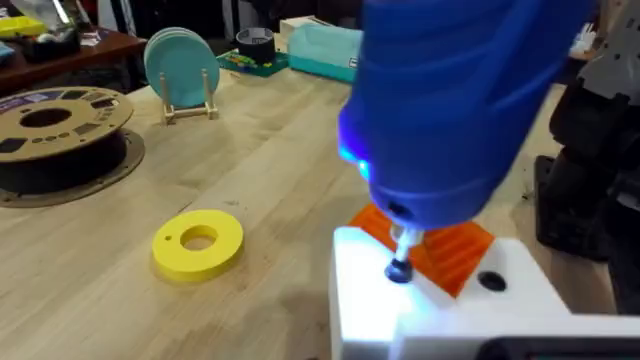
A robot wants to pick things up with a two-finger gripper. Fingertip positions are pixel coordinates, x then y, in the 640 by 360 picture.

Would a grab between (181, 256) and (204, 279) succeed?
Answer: No

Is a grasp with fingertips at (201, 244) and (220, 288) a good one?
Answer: Yes

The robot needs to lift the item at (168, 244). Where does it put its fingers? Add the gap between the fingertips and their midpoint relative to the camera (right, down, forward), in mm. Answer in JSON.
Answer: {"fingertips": [[201, 246], [252, 234]], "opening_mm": 54, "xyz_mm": [-95, 60, 385]}

